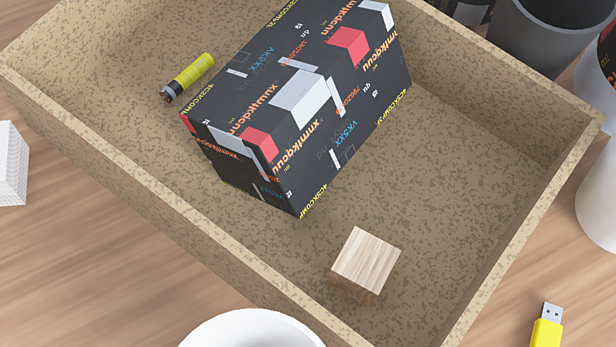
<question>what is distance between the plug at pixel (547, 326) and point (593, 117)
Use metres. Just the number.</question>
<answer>0.127</answer>
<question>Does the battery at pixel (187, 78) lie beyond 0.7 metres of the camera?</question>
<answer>no</answer>
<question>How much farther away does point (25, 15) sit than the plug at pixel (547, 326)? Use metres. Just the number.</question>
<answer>0.083</answer>
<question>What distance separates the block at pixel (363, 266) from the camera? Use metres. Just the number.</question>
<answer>0.398</answer>
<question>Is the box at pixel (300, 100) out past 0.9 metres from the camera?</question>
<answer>no</answer>
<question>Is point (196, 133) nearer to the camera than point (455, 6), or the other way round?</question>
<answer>point (196, 133)</answer>
